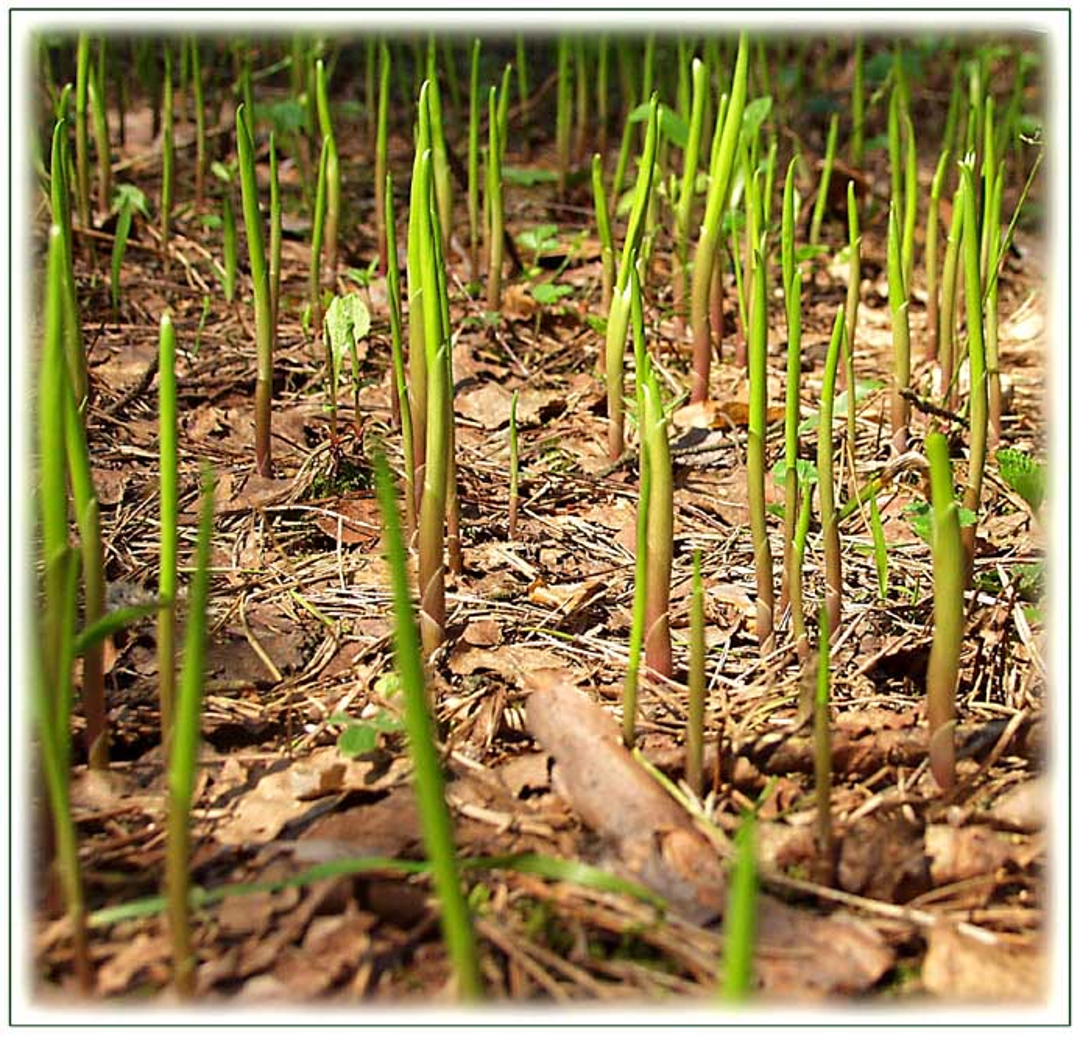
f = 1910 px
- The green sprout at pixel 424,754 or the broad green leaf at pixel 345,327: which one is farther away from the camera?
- The broad green leaf.
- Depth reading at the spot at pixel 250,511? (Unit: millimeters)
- About 621 mm.
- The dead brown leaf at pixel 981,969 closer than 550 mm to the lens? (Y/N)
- Y.
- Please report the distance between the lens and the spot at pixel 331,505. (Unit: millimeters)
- About 627 mm.
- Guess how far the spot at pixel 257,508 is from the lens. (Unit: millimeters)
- About 618 mm.
